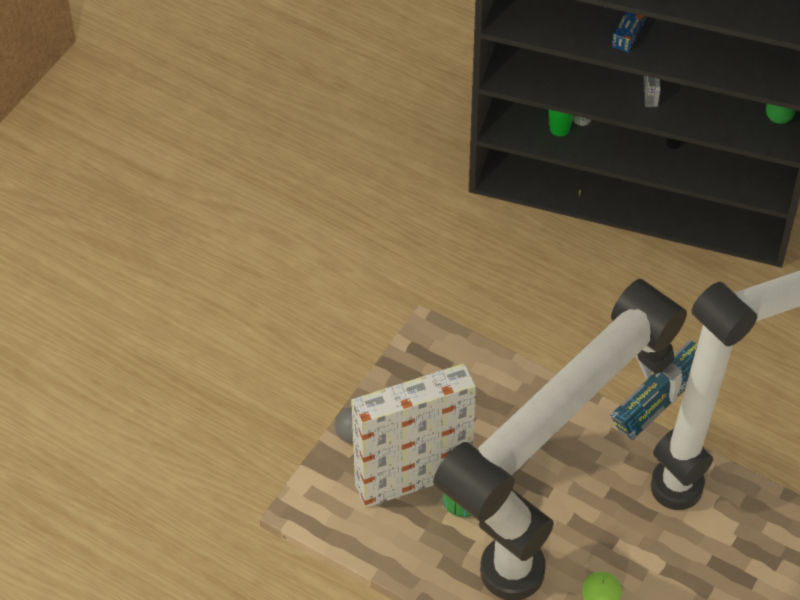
Prompt: I want to know how far the box at pixel (652, 396) is from the camera. Report lengths in centimetres.
Response: 375 centimetres.

Prompt: Along the camera's optical axis, how much farther is pixel (339, 396) than pixel (399, 403)? Report lengths in centimetres.
Response: 139 centimetres.

Prompt: Distance from pixel (634, 381) to the box at pixel (652, 396)? Report lengths in centimetres.
Response: 126 centimetres.

